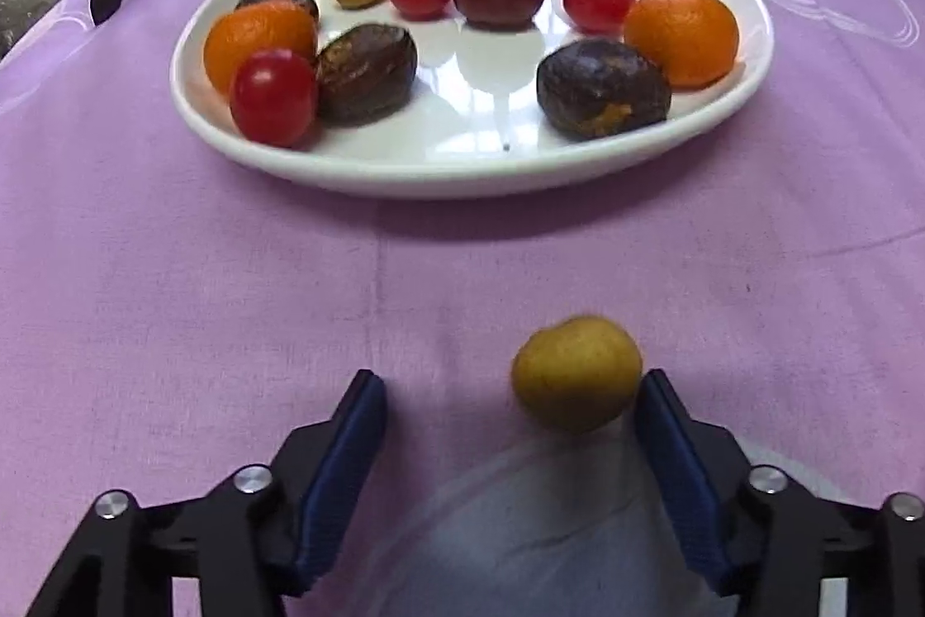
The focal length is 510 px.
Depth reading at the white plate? About 16.8 cm
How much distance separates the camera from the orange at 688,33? About 15.9 cm
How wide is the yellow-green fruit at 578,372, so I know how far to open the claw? About 2.9 cm
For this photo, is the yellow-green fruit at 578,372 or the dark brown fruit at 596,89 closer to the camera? The yellow-green fruit
